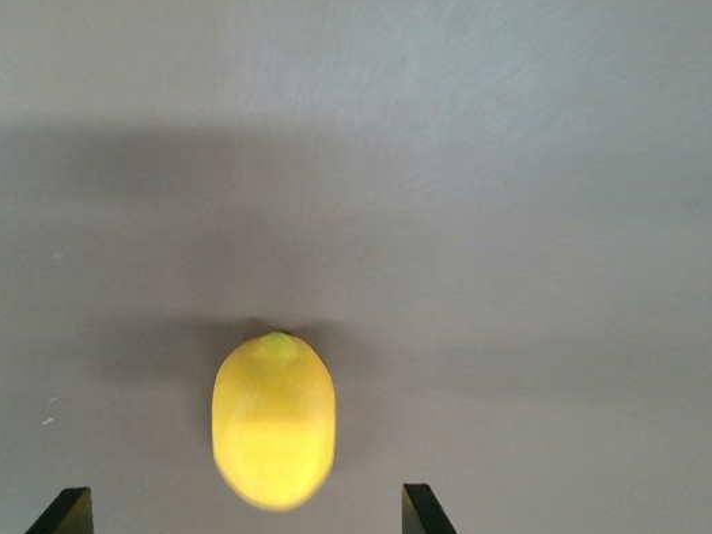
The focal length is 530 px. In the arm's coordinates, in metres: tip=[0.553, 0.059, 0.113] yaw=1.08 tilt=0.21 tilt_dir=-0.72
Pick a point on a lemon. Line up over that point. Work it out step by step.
Lemon: at (273, 396)
Going straight down, the gripper lands at: (262, 395)
Offset right in the picture ≈ 0.005 m
Offset up in the picture ≈ -0.001 m
Picture right, in the arm's axes = (cos(yaw), sin(yaw)) = (cos(1.08), sin(1.08)) = (0.471, 0.882)
Picture up, in the arm's axes = (-sin(yaw), cos(yaw)) = (-0.882, 0.471)
Move = offset right × picture right + offset up × picture up = 0.005 × (0.471, 0.882) + (-0.001) × (-0.882, 0.471) = (0.003, 0.004) m
Goal = tip + move = (0.553, 0.059) + (0.003, 0.004) = (0.556, 0.063) m
Length of the move = √(0.003² + 0.004²) = 0.005 m
Lined up before the move (within 0.02 m)? 0.005 < 0.02, so yes
